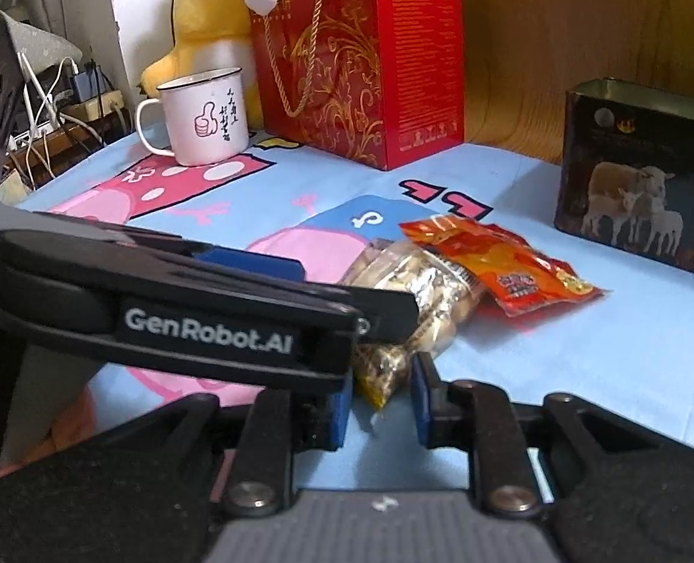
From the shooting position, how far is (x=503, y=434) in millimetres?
73

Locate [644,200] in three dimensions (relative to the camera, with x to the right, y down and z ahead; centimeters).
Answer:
(15.7, -4.2, 19.4)

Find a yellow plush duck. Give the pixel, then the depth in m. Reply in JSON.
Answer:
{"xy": [208, 23], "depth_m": 0.397}

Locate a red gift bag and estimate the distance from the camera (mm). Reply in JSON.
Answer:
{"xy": [368, 54], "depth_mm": 300}

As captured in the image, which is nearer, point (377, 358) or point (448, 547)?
point (448, 547)

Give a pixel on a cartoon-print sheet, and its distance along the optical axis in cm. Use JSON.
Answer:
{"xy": [600, 357], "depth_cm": 15.7}

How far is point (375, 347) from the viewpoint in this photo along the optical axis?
14.4 centimetres

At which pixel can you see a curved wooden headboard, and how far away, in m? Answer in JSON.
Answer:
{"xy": [659, 30], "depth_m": 0.233}

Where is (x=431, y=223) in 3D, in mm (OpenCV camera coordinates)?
(43, -29, 222)

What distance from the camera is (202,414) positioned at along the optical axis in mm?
83

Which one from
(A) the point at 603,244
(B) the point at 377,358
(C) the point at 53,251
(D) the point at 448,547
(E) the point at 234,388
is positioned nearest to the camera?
(D) the point at 448,547

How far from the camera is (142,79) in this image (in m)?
0.443

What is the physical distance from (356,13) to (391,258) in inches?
9.11

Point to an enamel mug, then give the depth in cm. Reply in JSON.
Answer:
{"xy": [202, 118], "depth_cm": 38.5}

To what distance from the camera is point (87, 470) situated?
58mm

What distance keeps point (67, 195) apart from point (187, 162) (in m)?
0.150

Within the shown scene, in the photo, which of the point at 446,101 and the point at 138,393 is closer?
the point at 138,393

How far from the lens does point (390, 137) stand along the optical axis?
1.087ft

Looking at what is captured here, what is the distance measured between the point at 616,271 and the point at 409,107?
208 millimetres

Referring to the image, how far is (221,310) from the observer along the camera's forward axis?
0.273 ft

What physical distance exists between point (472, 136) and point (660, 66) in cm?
19.2

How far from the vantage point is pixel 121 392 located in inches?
7.01
